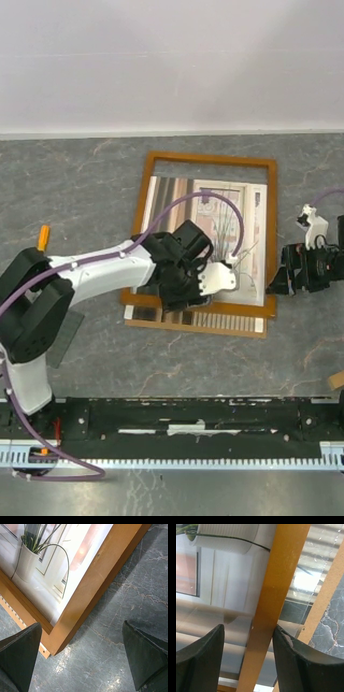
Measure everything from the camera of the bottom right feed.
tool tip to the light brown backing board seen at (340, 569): 9.5 cm
